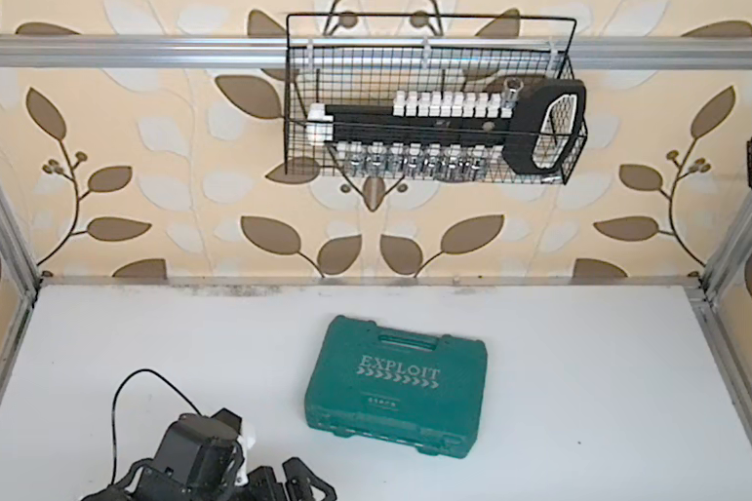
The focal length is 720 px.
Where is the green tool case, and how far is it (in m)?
(426, 392), 1.032 m
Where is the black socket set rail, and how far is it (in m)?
(535, 125), 0.852 m
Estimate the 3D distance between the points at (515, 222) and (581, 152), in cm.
31.3
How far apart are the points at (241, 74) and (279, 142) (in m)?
0.184
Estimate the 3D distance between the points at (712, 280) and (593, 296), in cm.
21.7
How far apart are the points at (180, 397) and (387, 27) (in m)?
0.553
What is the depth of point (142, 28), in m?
0.921
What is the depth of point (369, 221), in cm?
117.0
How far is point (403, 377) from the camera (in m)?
1.036
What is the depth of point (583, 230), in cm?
117.8
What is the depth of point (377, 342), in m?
1.102
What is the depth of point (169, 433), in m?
0.616
